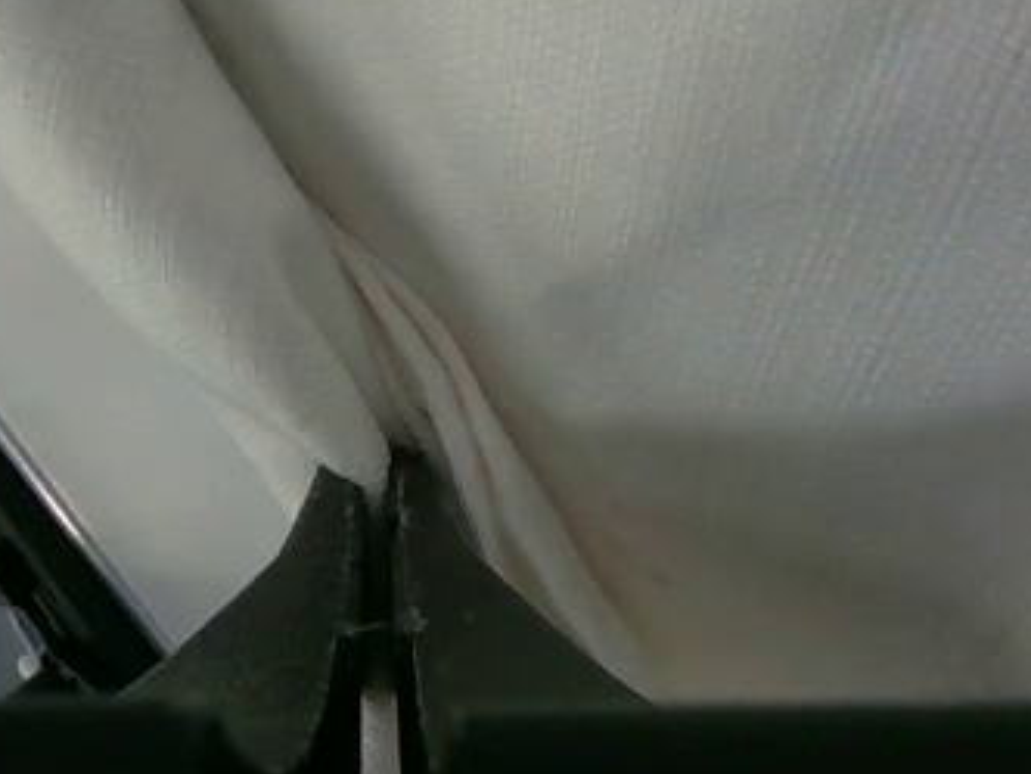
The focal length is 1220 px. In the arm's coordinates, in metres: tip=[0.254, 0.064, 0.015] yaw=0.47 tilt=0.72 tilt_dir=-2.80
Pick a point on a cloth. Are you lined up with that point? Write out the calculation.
Cloth: at (808, 10)
Spot straight below the gripper: (434, 431)
Offset right in the image ~ 0.034 m
Offset up in the image ~ 0.074 m
Image right, in the arm's axes = (cos(yaw), sin(yaw)) = (cos(0.47), sin(0.47)) = (0.892, 0.453)
Image up, in the arm's axes = (-sin(yaw), cos(yaw)) = (-0.453, 0.892)
Move = offset right * image right + offset up * image up = 0.034 * (0.892, 0.453) + 0.074 * (-0.453, 0.892) = (-0.003, 0.081) m
New position = tip + move = (0.254, 0.064) + (-0.003, 0.081) = (0.251, 0.145) m
Length of the move = sqrt((-0.003)**2 + 0.081**2) = 0.081 m
Lined up (within 0.02 m)? 0.081 >= 0.02, so no
